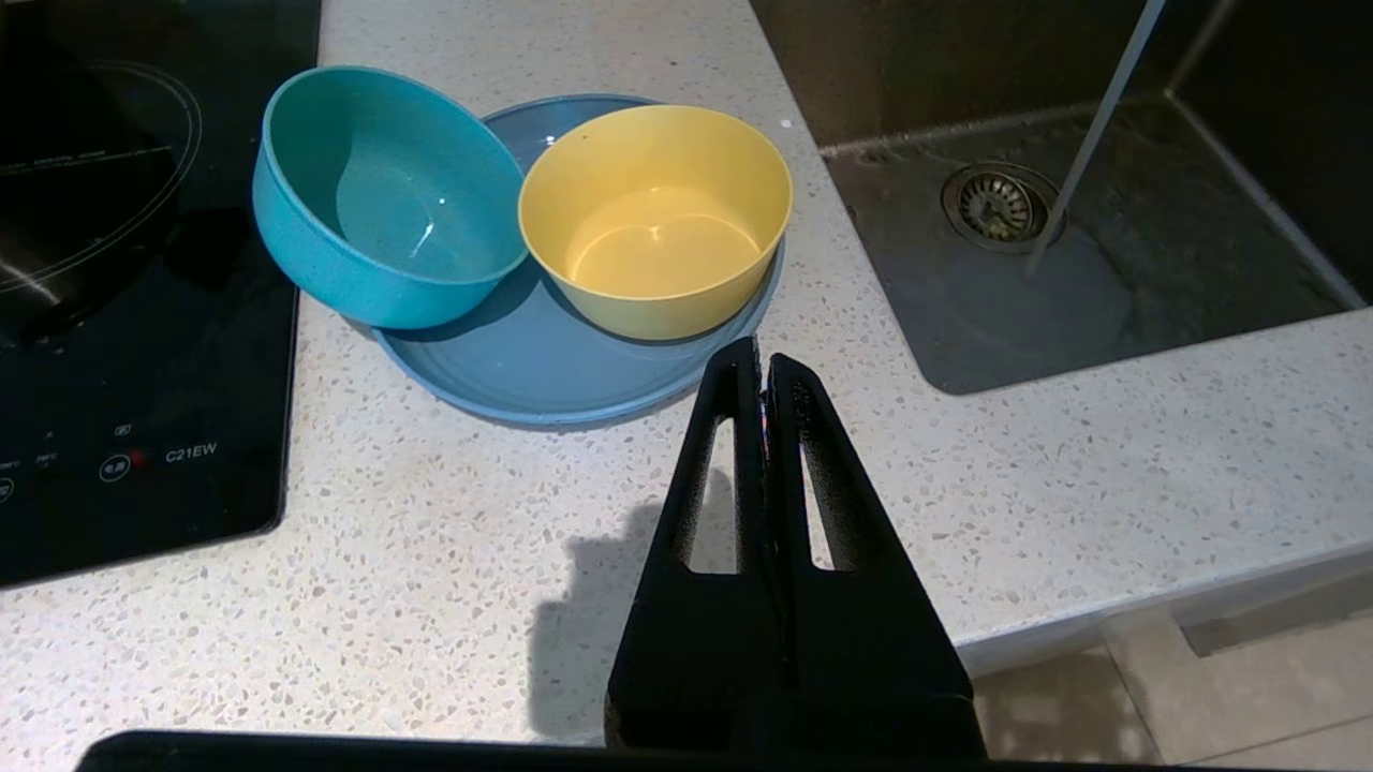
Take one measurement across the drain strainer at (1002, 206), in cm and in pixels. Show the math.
Real size ≈ 9.1 cm
Edge pixels: (945, 183), (1044, 224)
Size in pixels = √((1044 − 945)² + (224 − 183)²) = 107 px
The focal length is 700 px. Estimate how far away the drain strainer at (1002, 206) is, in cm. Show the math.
Distance from the camera = focal length × real size ÷ size in pixels = 700 × 9.1 ÷ 107 = 59.5 cm
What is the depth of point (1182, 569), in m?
0.278
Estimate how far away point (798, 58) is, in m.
0.575
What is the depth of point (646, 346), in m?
0.321
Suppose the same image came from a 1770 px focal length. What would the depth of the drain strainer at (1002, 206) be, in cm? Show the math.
Distance from the camera = focal length × real size ÷ size in pixels = 1770 × 9.1 ÷ 107 = 150.5 cm
